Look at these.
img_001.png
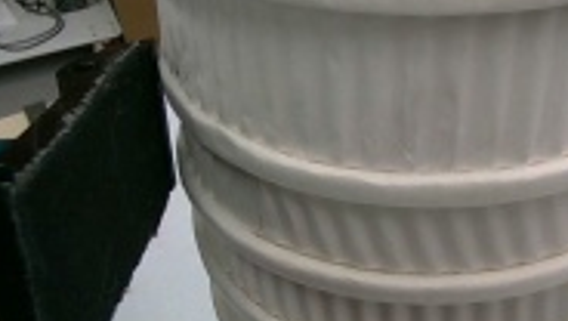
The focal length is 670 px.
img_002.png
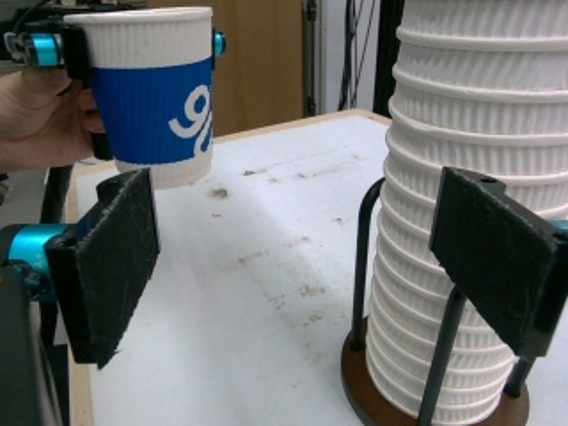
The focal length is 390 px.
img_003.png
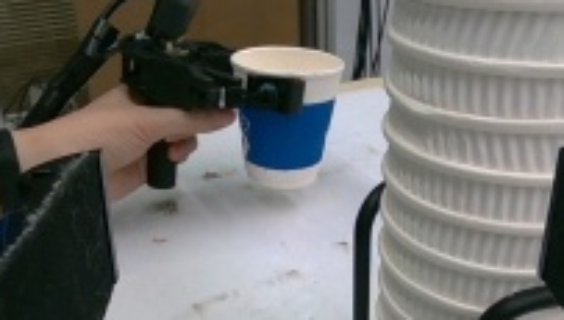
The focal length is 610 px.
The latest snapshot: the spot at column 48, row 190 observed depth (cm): 8.7
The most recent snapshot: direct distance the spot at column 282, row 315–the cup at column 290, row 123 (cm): 14.6
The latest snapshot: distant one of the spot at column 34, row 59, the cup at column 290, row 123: spot at column 34, row 59
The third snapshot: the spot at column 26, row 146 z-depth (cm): 40.1
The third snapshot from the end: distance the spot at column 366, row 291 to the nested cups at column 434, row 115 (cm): 2.4
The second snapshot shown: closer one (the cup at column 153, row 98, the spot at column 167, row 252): cup at column 153, row 98
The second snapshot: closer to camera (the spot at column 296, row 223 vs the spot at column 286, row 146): spot at column 296, row 223
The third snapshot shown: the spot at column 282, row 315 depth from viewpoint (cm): 36.1
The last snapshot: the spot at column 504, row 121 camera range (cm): 15.6
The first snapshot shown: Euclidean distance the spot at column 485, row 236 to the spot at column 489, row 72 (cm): 2.0
